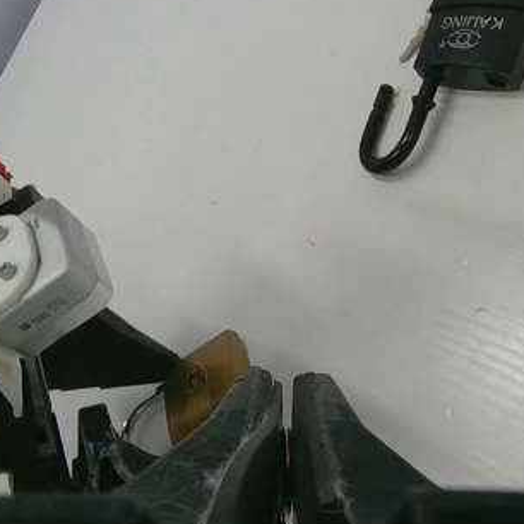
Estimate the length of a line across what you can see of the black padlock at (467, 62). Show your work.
Physical size ~ 5.3 cm
Opposite edges: (423, 41), (518, 88)
Apparent size = sqrt((518 - 423)**2 + (88 - 41)**2) = 106 px
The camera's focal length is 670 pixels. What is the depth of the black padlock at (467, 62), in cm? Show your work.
Depth = focal length * physical size / apparent size = 670 * 5.3 / 106 = 33.5 cm
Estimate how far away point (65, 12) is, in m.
0.66
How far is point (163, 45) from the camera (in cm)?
53.0
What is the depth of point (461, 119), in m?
0.34
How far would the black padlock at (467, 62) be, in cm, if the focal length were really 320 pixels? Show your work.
Depth = focal length * physical size / apparent size = 320 * 5.3 / 106 = 16.0 cm
